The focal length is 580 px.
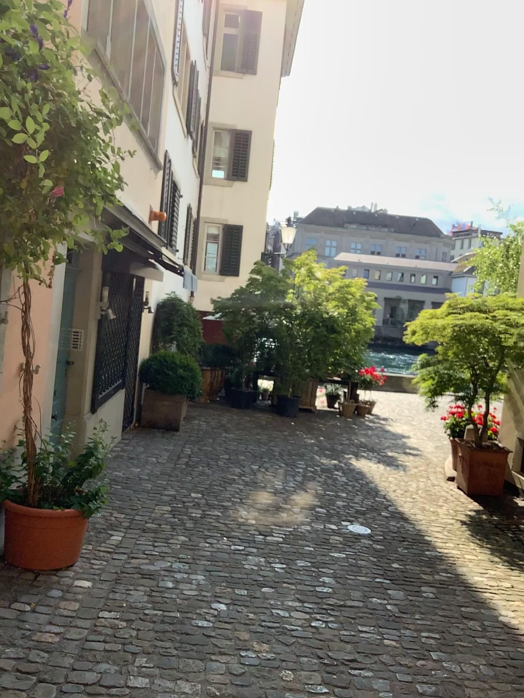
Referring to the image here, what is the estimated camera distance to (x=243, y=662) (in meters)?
2.58

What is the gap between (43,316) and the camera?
3855 millimetres

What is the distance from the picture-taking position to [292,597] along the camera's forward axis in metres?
3.30

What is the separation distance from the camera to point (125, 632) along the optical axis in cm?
270

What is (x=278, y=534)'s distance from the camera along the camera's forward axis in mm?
4426

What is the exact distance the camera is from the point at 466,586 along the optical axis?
378 cm

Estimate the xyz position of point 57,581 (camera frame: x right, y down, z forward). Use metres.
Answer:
(-1.11, 1.27, 3.17)

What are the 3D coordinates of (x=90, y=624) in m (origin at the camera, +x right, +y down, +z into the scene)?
(-0.81, 1.30, 2.74)

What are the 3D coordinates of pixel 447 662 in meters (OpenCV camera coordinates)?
(0.88, 1.51, 2.80)

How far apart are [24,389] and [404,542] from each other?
302 cm

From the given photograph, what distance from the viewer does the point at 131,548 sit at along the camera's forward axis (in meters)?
3.76

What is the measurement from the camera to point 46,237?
2.73 meters

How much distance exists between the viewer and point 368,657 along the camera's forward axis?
9.04ft

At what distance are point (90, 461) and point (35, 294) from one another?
3.62ft
